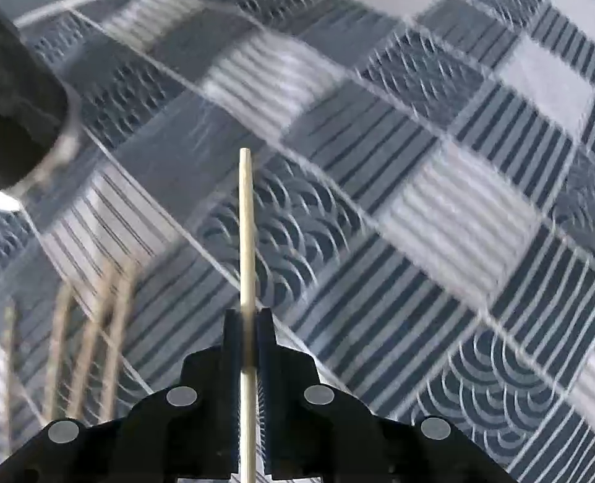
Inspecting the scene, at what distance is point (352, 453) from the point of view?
66 mm

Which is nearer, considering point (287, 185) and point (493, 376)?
point (493, 376)

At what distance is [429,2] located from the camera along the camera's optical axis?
0.825 ft

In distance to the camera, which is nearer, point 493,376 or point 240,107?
point 493,376

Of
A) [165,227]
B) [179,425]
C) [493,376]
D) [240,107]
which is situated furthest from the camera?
[240,107]

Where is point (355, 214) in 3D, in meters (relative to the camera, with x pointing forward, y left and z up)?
(0.201, -0.031, 0.014)

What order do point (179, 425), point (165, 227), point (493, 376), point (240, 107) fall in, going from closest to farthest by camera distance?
point (179, 425), point (493, 376), point (165, 227), point (240, 107)

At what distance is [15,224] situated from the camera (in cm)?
21.6

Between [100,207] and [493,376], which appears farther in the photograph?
[100,207]

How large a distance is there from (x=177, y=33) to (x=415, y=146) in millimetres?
202

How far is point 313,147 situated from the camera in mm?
216

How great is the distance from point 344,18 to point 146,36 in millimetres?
159

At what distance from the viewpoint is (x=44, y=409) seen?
17.4cm

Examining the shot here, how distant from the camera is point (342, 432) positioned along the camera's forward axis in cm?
7.2

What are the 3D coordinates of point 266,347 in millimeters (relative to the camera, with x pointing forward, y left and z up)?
(102, 8, -29)

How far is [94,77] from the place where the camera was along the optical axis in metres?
0.25

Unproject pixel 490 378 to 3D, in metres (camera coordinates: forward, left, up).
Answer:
(0.169, -0.101, -0.070)

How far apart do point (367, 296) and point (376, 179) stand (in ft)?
0.21

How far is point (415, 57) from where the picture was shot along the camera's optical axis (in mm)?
234

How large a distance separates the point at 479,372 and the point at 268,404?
0.14m

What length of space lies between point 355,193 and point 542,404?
0.16 m

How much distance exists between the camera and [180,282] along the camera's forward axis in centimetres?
19.6

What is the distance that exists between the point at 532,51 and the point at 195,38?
26.9 cm
